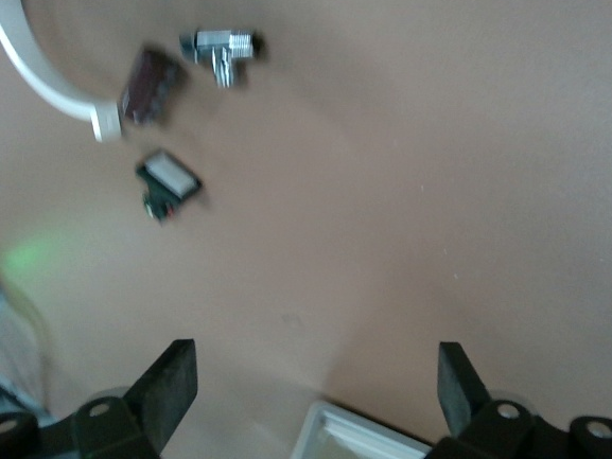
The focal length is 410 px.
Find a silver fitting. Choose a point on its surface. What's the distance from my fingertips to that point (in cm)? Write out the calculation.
Where the fingertips would meet: pixel (316, 364), depth ≈ 16.4 cm
Silver fitting: pixel (227, 46), depth ≈ 29.9 cm
Forward = object depth − fingertip depth = 29.9 − 16.4 = 13.5 cm
Right of the fingertips ≈ -7.4 cm
Down from the fingertips ≈ -18.1 cm
Distance = √(forward² + right² + down²) = √(13.5² + (-7.4)² + (-18.1)²) = 23.8 cm
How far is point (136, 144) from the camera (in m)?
0.382
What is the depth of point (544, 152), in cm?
29.0
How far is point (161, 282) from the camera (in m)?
0.452
